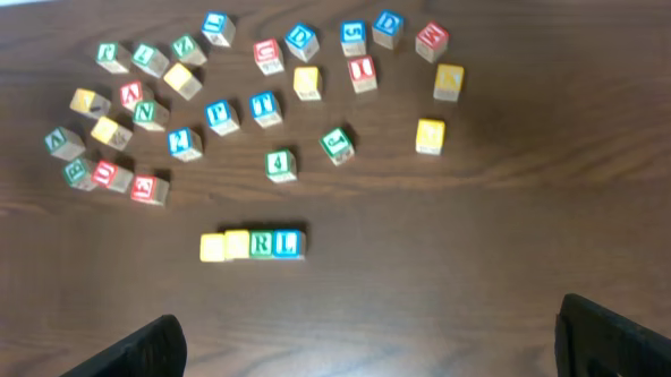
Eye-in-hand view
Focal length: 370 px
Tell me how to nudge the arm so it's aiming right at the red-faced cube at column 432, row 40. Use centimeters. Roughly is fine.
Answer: right by 9, up by 7
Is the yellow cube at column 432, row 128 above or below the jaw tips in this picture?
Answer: above
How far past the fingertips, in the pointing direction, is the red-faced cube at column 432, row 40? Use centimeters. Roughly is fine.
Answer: 43
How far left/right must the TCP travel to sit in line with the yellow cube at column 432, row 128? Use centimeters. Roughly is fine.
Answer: right by 8
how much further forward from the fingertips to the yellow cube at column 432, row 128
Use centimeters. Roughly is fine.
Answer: 36
